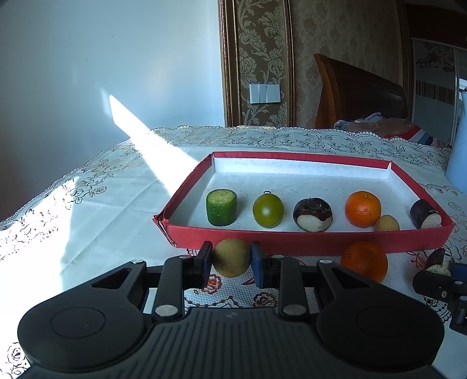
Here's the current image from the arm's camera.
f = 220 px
Check which of the bed headboard at (352, 94) and the green fruit at (268, 207) is farther from the camera.
=> the bed headboard
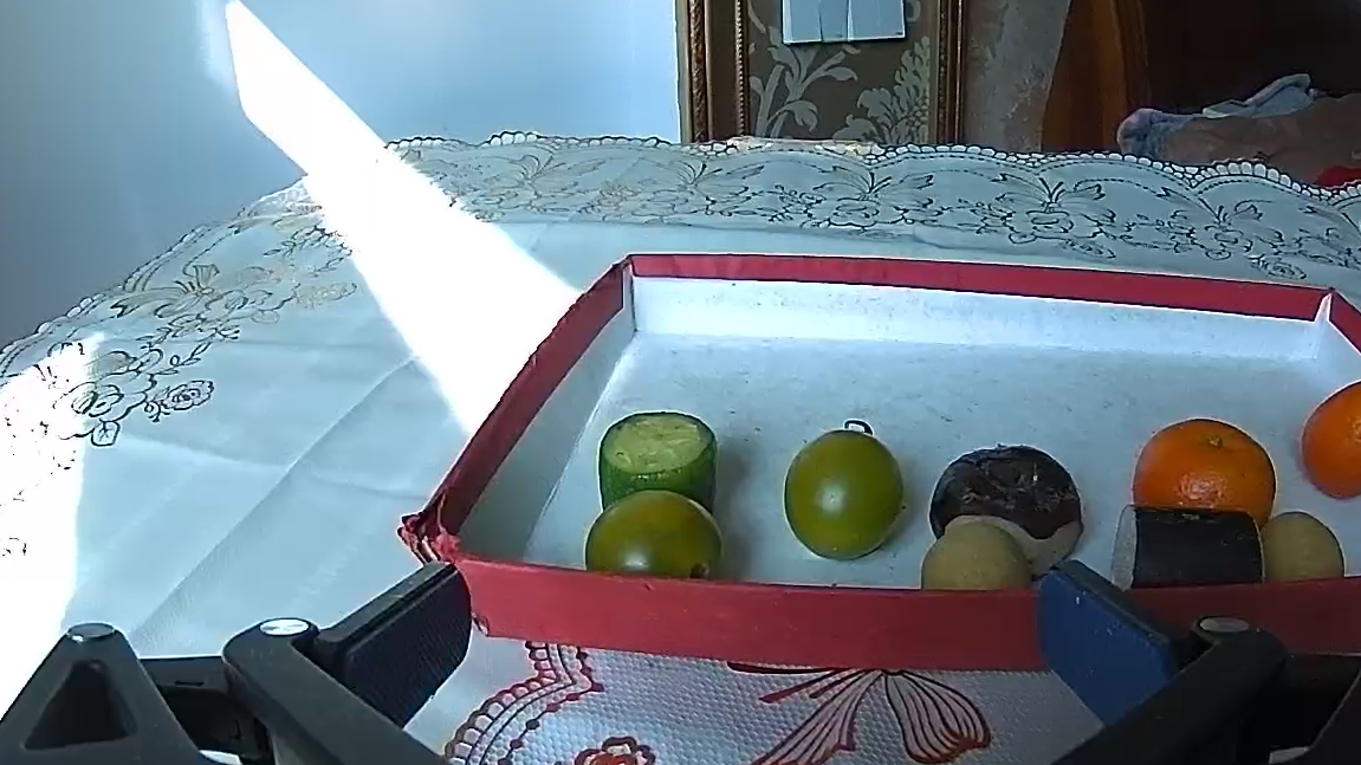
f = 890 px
Check which of the green round fruit at (840, 480) and the red-rimmed white tray at (775, 347) is farther from the camera.
=> the red-rimmed white tray
